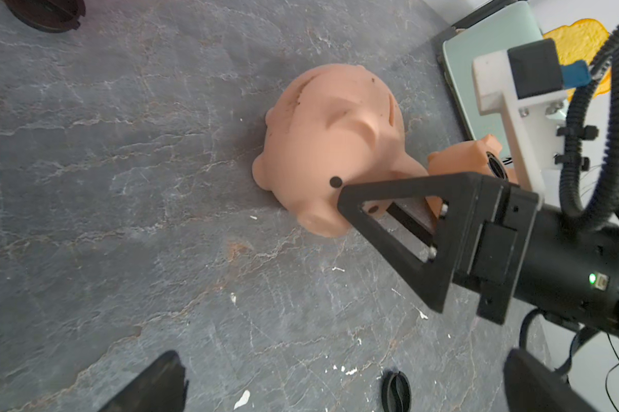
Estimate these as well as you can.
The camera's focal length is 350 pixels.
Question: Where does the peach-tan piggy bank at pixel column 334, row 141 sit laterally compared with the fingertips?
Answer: 5 mm to the left

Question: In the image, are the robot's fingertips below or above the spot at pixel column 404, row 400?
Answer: above

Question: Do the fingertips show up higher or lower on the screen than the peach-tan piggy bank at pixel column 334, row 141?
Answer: lower

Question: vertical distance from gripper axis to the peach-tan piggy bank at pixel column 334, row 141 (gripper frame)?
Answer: 5 mm up

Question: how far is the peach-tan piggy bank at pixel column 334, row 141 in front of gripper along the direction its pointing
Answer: 126 mm

